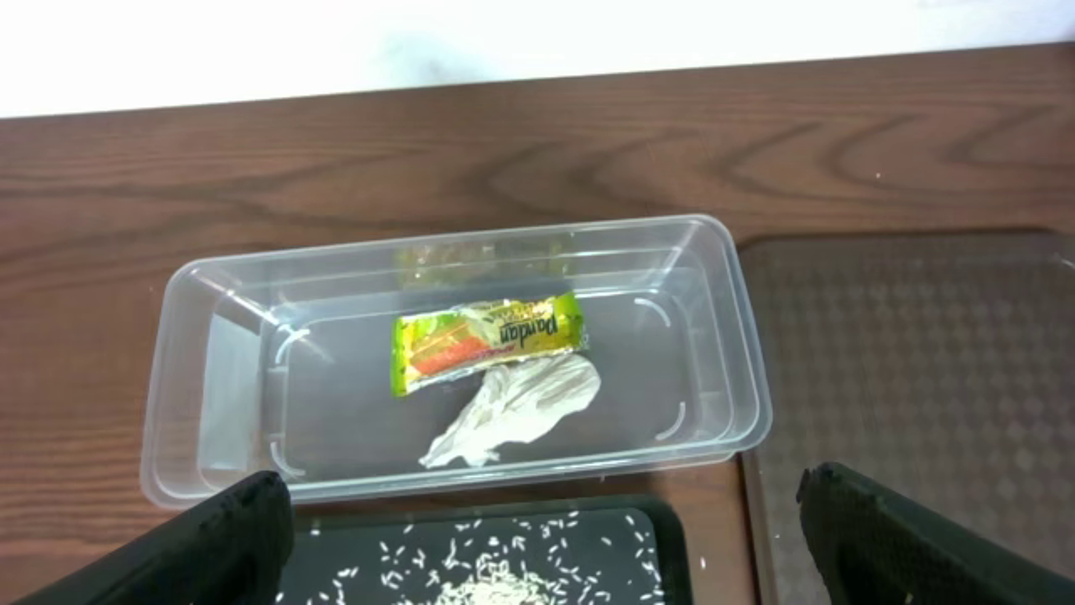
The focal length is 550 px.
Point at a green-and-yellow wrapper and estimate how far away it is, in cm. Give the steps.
Position in the image: (487, 341)
Opposite edges: (392, 359), (579, 308)
Size in the image = √((579 − 392)² + (359 − 308)²) = 194 px
Physical size ≈ 13.2 cm
Depth = focal length × physical size / size in the image = 550 × 13.2 / 194 = 37.4 cm
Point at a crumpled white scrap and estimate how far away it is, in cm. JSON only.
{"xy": [511, 412], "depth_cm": 34.8}
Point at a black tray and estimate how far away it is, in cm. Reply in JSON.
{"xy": [662, 521], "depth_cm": 35.4}
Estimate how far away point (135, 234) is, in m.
0.430
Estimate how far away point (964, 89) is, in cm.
47.1
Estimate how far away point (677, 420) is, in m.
0.374
